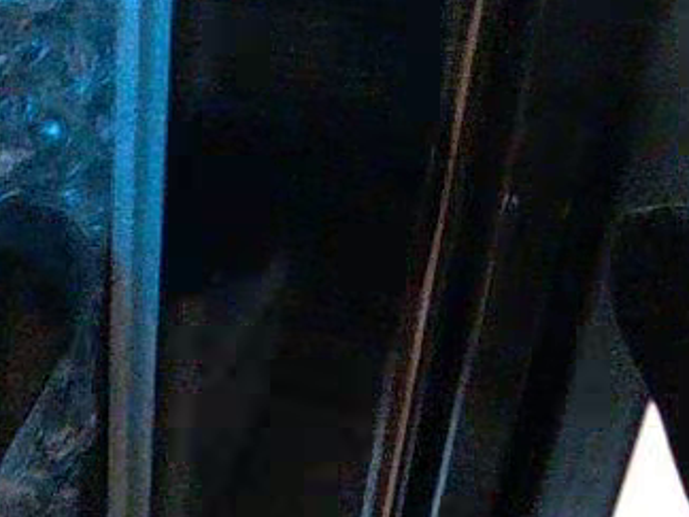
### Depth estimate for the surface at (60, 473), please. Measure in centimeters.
11.6 centimeters

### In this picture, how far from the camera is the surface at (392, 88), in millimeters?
94 millimeters

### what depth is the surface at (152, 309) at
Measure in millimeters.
104 millimeters

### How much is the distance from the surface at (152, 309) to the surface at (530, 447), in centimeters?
5.5 centimeters

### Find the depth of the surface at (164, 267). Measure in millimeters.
101 millimeters

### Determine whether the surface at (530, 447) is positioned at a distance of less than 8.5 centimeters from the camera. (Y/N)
N

